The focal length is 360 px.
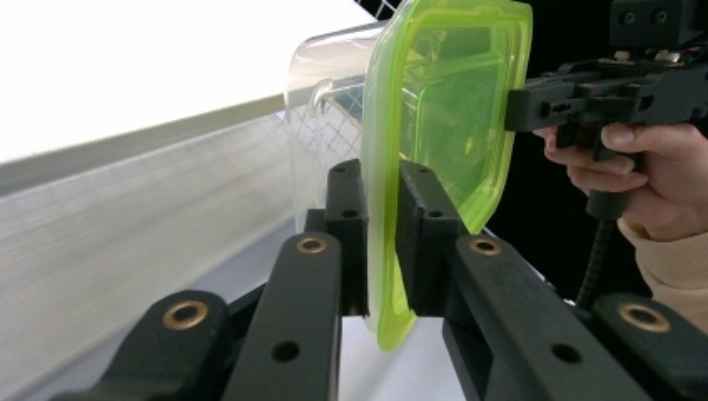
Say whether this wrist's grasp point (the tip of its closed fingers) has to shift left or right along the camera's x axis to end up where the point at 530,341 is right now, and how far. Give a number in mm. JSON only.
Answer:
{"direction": "right", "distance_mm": 21}

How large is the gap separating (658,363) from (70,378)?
0.320 m

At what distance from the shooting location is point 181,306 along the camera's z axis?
0.198 ft

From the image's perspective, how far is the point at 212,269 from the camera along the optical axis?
338mm

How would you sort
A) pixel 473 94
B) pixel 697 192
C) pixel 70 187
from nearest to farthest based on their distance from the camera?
pixel 473 94
pixel 697 192
pixel 70 187

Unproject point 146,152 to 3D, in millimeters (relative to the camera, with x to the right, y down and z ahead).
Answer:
(-213, -49, 369)

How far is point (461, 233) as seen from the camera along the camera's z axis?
83 mm

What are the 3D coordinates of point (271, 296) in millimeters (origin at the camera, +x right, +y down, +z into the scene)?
(-14, 16, 61)

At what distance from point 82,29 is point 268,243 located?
1.134ft

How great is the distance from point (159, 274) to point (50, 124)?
0.180 meters

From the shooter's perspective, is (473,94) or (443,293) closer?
(443,293)

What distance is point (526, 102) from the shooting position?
0.218 metres

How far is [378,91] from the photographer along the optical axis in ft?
0.324

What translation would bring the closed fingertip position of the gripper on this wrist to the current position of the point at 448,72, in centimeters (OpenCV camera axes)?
(4.2, -5.8, 7.0)

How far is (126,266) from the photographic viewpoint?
11.61 inches

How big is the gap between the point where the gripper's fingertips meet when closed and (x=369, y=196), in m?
0.003

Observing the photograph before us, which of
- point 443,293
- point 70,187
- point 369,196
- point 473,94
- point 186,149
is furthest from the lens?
point 186,149

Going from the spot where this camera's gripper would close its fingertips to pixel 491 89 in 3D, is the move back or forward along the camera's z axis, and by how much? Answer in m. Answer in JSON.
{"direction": "forward", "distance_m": 0.099}

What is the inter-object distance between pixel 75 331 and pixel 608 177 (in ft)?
1.281

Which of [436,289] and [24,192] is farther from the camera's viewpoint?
[24,192]

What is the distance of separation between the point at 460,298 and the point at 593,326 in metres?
0.025

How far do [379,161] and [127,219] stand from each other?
0.977ft

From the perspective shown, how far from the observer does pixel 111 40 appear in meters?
0.441

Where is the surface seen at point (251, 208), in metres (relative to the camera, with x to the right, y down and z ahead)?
(-0.111, 0.008, 0.392)

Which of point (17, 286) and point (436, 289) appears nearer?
point (436, 289)

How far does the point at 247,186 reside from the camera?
0.407m

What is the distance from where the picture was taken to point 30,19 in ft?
1.327
